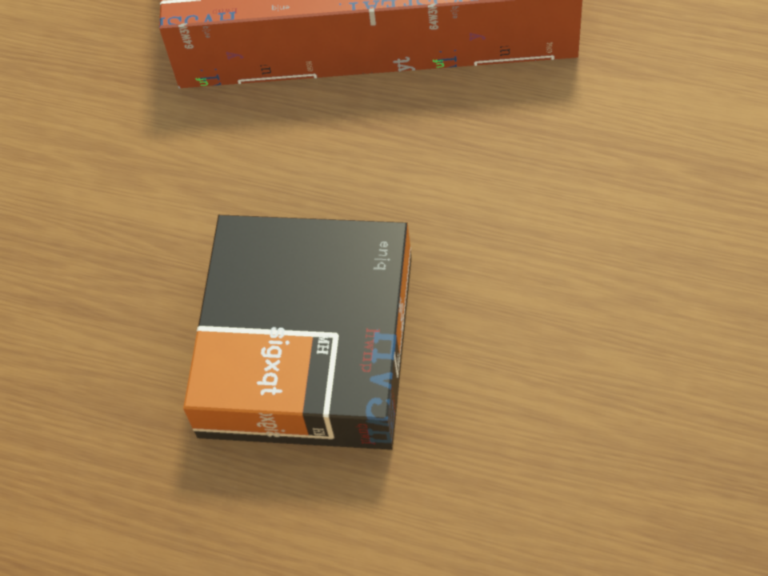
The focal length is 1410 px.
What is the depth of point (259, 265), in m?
0.518
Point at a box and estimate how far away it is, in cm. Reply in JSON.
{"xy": [301, 332], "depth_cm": 50.3}
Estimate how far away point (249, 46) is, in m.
0.574
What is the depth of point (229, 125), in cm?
58.5
